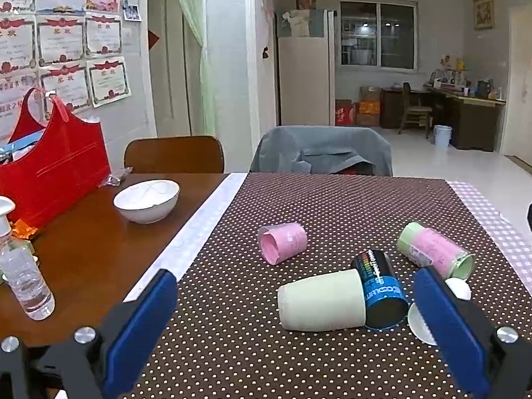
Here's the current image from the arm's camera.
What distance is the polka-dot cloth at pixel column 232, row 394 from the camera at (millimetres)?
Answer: Around 282mm
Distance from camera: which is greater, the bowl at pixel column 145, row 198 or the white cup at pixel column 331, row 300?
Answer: The bowl
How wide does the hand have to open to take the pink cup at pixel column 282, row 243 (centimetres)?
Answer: Around 8.5cm
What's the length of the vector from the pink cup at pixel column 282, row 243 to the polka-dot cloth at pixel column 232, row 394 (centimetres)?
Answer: Around 26.2cm
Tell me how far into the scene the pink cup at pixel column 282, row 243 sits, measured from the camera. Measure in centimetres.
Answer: Around 49.5cm
